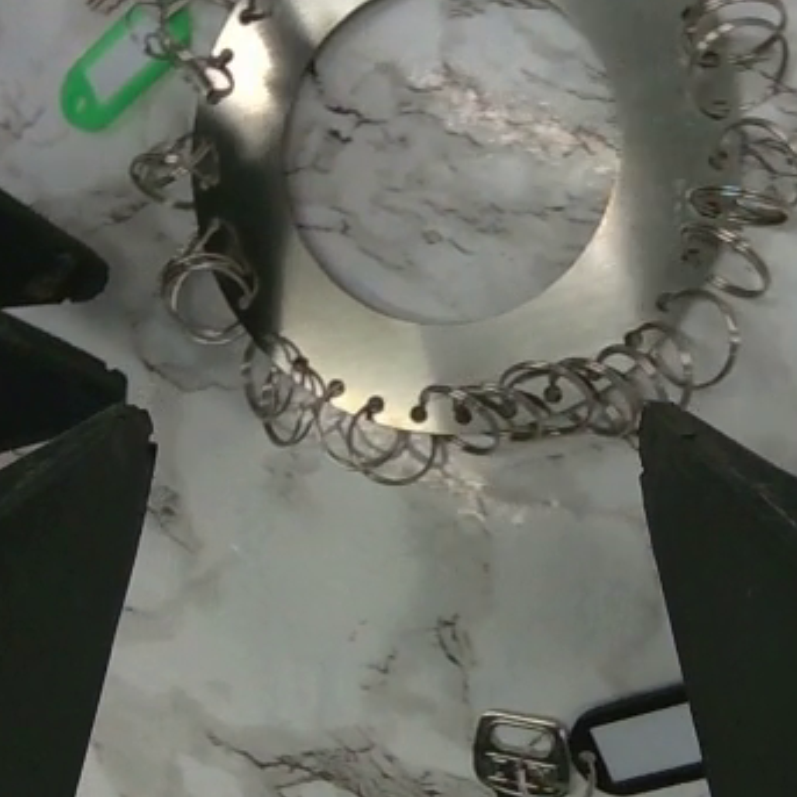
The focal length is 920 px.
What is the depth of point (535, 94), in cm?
22.2
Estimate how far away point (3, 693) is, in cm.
9.8
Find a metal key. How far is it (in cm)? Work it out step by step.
Location: (521, 751)
Edges: (486, 784), (570, 784)
Size in pixels = 570 - 486 = 84 px
Actual size: about 2.1 cm
Distance from the camera = focal length * actual size / size in pixels = 920 * 2.1 / 84 = 23.0 cm
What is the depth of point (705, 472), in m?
0.114
